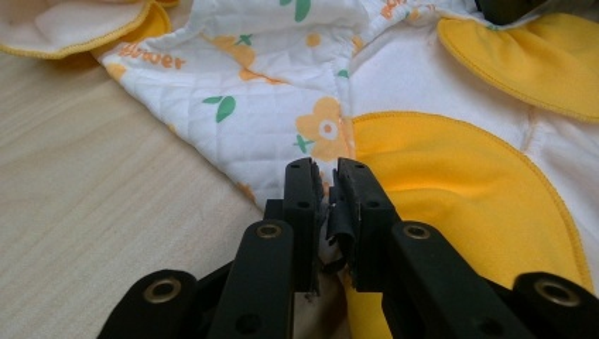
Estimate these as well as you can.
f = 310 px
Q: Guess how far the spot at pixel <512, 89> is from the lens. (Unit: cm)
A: roughly 14.0cm
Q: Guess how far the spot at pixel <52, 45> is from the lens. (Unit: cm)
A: roughly 13.3cm
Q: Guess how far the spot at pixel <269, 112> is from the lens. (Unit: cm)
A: roughly 11.5cm
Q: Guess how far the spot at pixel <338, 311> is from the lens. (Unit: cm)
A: roughly 9.5cm
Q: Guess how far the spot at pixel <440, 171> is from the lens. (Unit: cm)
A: roughly 10.5cm
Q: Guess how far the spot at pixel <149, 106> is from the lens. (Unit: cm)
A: roughly 13.1cm
